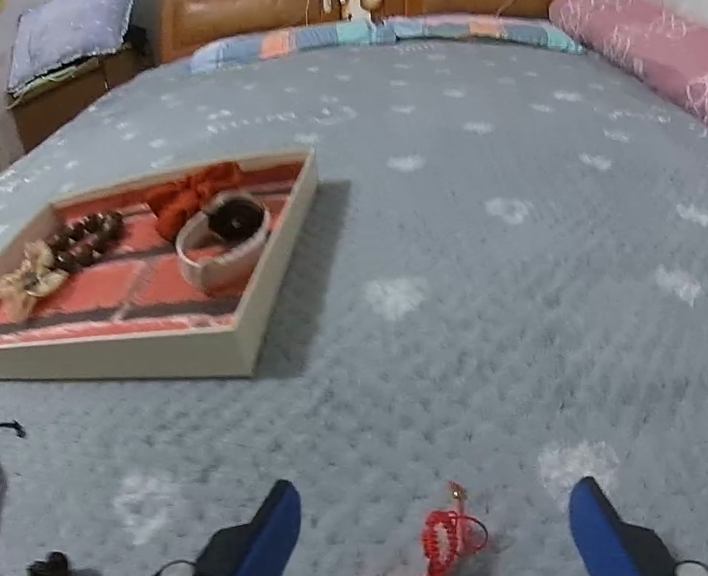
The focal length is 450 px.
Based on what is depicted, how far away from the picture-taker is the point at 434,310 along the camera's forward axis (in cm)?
25.5

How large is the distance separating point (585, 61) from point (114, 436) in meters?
1.355

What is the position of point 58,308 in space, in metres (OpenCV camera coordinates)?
(-0.245, 0.005, 0.315)

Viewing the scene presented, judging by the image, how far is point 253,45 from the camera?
130.8 centimetres

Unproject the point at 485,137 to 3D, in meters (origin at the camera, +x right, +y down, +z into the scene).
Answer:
(0.142, -0.176, 0.483)

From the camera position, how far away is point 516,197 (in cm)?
35.7

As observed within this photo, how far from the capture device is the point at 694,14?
2.654 ft

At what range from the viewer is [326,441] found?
0.640 ft

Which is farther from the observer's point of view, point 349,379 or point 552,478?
point 349,379

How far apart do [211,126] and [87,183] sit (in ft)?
0.699

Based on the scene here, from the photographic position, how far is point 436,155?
0.448 m

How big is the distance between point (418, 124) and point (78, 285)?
0.423m

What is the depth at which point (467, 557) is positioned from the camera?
14.2cm

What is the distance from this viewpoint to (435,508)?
16.1 centimetres

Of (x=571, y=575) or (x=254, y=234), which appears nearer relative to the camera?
(x=571, y=575)

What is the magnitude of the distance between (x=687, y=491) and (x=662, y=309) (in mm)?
128

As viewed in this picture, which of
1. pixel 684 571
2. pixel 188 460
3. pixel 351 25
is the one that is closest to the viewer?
pixel 684 571
